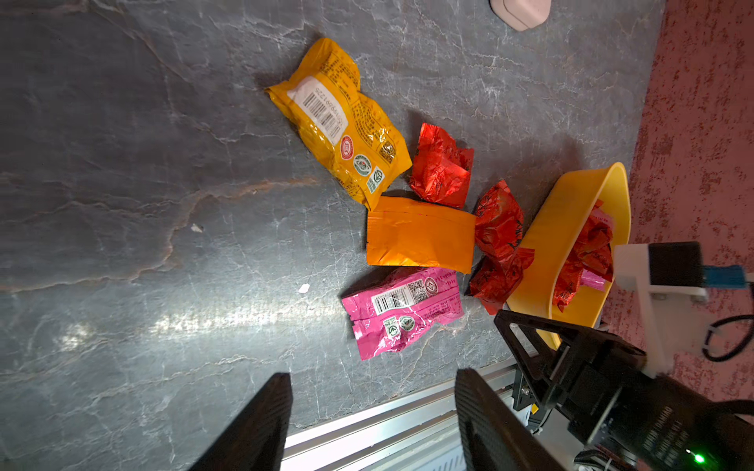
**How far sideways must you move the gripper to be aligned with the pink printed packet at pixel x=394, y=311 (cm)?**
right 1.7

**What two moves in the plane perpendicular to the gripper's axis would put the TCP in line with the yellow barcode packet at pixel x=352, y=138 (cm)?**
left 1.5; up 6.1

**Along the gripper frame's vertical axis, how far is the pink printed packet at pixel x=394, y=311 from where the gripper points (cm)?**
down 6.4

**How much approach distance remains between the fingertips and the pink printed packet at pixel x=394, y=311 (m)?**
0.105

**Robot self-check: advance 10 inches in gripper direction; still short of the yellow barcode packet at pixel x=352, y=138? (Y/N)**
N

